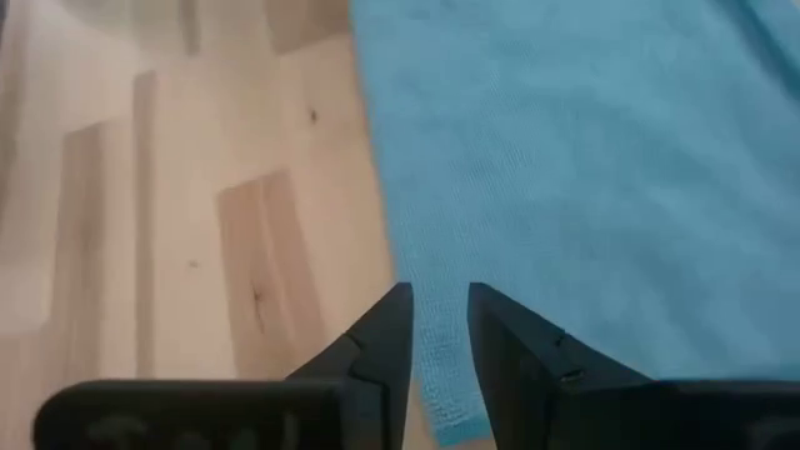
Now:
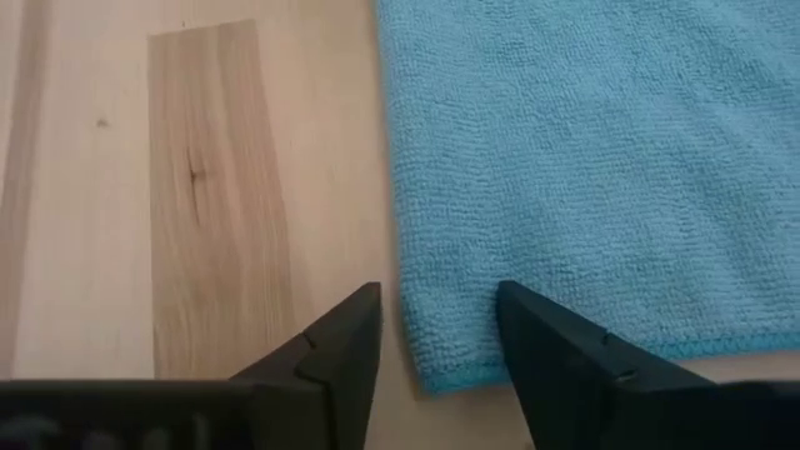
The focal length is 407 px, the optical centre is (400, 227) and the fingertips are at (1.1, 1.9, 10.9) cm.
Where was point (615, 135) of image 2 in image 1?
[570, 225]
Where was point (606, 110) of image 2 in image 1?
[561, 205]
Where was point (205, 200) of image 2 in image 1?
[266, 314]
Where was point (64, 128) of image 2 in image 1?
[171, 271]
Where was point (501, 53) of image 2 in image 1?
[472, 168]
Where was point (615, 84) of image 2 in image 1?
[568, 180]
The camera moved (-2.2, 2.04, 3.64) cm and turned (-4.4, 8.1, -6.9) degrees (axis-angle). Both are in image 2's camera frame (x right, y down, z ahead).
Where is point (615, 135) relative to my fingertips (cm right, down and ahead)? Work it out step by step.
Same point in image 1: (570, 225)
Lens distortion: small
Corrected for the turn = (570, 225) rotated by (4.4, -8.1, 6.9) degrees = (507, 211)
Parallax in x = 507 - 615 = -108 px
Pixels from centre = 507 - 400 = 107 px
Depth = (focal length * move right - pixels from centre * move ahead) / parallax = (407 * (-2.2) - 107 * 3.64) / (-108) = (-895.4 - 389.48) / (-108) = -1284.88 / (-108) = 11.9 cm
Right of the camera = (x - centre x) * depth / focal length = (615 - 400) * 11.9 / 407 = 6.3 cm
Down from the camera = (y - centre y) * depth / focal length = (135 - 227) * 11.9 / 407 = -2.7 cm
From the fingertips = (right, down, depth) - fingertips = (6.3, -2.7, 11.9) - (1.1, 1.9, 10.9) = (5.2, -4.6, 1.0) cm
If I closed now, would that point be between the fingertips? no
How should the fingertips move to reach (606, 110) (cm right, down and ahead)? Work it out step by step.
Same point in image 1: (561, 205)
Lens distortion: small
Corrected for the turn = (561, 205) rotated by (4.4, -8.1, 6.9) degrees = (502, 191)
Parallax in x = 502 - 606 = -104 px
Pixels from centre = 502 - 400 = 102 px
Depth = (focal length * move right - pixels from centre * move ahead) / parallax = (407 * (-2.2) - 102 * 3.64) / (-104) = (-895.4 - 371.28) / (-104) = -1266.68 / (-104) = 12.2 cm
Right of the camera = (x - centre x) * depth / focal length = (606 - 400) * 12.2 / 407 = 6.2 cm
Down from the camera = (y - centre y) * depth / focal length = (110 - 227) * 12.2 / 407 = -3.5 cm
From the fingertips = (right, down, depth) - fingertips = (6.2, -3.5, 12.2) - (1.1, 1.9, 10.9) = (5.1, -5.4, 1.3) cm
If I closed now, would that point be between the fingertips? no
